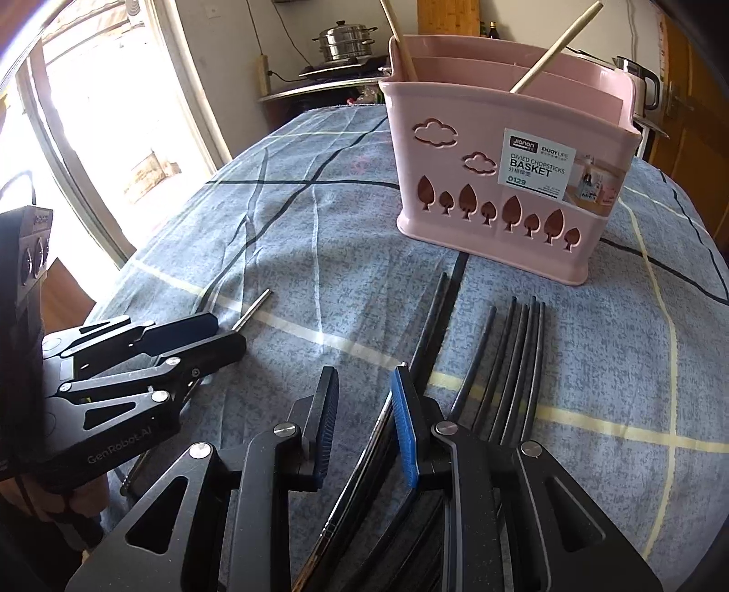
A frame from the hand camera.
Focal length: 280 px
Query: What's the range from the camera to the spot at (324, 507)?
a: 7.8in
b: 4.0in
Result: b
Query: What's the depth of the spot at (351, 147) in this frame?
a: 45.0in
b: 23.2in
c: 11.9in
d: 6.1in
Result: c
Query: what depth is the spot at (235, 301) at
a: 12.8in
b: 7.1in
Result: b
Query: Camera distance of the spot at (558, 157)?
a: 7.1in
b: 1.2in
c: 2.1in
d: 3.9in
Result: d
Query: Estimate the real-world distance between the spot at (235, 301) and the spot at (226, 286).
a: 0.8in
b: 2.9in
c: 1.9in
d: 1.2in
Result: a
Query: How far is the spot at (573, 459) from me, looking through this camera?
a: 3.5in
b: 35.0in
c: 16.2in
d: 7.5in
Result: a
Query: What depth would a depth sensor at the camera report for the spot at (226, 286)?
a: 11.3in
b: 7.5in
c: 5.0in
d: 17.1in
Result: b
